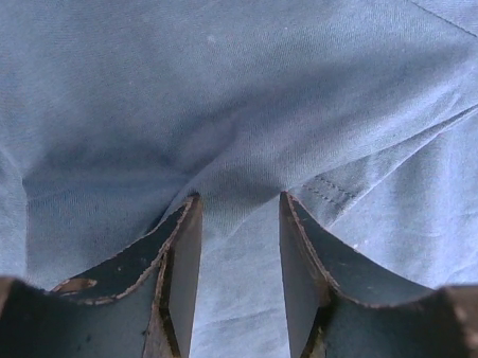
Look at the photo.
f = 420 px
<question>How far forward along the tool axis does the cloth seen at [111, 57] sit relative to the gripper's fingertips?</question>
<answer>3.4 cm</answer>
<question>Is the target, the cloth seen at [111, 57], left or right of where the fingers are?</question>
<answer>Left</answer>
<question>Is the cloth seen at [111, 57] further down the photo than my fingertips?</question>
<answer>No</answer>
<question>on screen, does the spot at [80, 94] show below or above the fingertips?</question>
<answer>Above</answer>
